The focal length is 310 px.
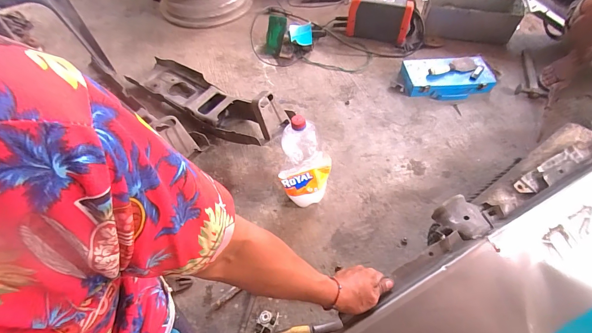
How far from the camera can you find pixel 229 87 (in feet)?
3.812

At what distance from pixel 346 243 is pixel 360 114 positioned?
0.483m

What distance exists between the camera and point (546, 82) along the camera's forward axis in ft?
4.041

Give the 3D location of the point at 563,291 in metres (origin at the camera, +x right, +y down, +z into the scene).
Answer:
(0.541, 0.253, 0.616)

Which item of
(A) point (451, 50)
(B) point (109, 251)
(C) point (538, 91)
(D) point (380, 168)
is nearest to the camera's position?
(B) point (109, 251)

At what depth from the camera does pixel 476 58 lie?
1255 mm

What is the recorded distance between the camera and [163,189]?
0.229 m

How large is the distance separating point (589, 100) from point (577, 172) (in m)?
0.711

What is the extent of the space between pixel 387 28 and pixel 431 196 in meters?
0.826

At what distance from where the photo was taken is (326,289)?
50.5 centimetres

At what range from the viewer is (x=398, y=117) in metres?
1.099

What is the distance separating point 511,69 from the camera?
129.7cm

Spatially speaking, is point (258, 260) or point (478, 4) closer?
point (258, 260)

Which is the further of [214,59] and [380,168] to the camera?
[214,59]

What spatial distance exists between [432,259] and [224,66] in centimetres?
101.8

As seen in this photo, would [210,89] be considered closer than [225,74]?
Yes

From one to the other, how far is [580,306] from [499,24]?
1289mm

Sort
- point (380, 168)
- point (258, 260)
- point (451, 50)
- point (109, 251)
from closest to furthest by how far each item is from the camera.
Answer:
point (109, 251) → point (258, 260) → point (380, 168) → point (451, 50)

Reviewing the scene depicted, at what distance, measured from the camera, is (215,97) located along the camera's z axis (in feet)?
3.503

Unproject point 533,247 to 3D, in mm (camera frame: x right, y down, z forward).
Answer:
(491, 168, 630)

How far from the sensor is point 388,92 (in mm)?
1179

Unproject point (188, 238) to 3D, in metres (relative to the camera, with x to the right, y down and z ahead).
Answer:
(-0.094, 0.063, 0.274)

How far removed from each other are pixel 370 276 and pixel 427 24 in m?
1.336
